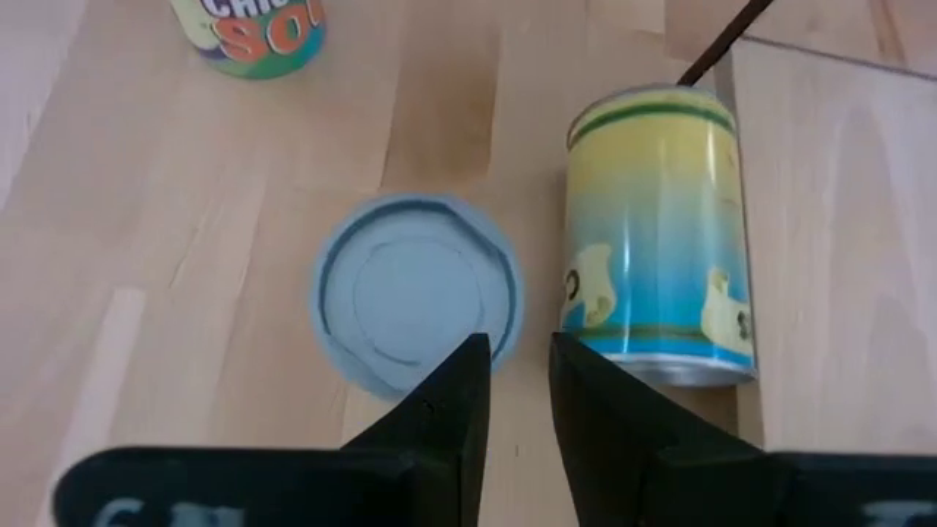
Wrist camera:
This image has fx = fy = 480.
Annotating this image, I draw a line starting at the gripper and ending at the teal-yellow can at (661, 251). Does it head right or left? right
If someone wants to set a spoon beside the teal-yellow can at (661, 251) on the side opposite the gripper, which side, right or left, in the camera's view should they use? right
